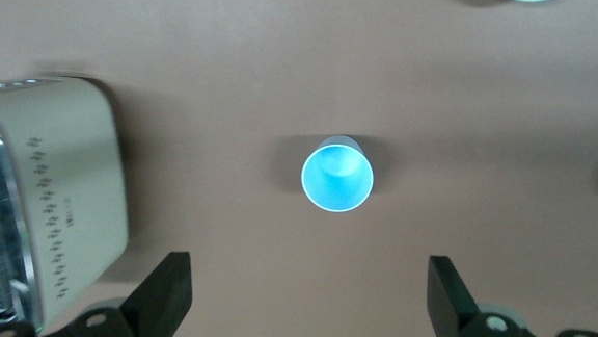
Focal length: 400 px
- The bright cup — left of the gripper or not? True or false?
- false
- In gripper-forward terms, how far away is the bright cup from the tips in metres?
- around 0.338 m
